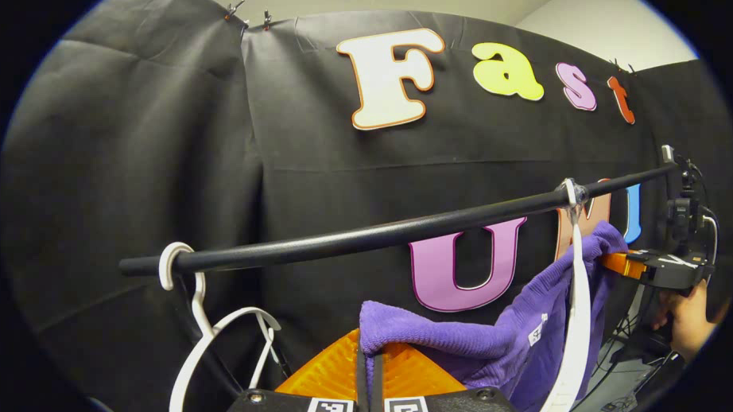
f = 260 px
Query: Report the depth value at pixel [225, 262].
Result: 5.5in.
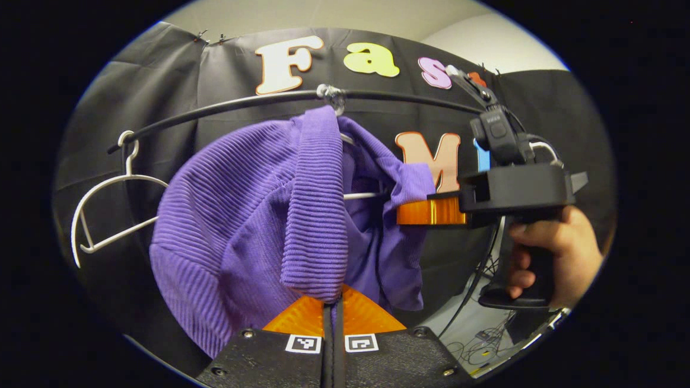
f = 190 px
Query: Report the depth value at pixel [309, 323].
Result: 3.0in.
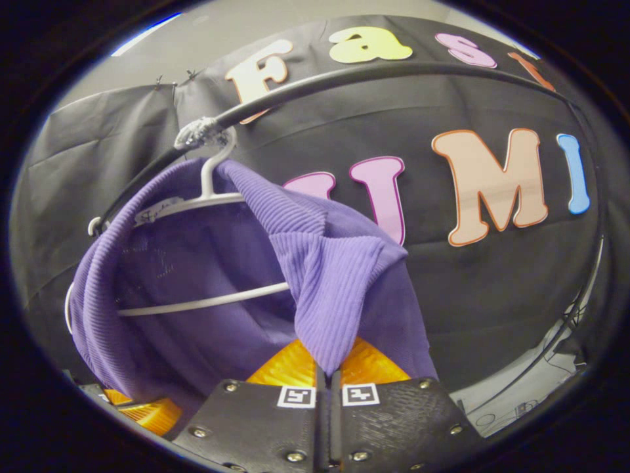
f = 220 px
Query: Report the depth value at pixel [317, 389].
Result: 2.5in.
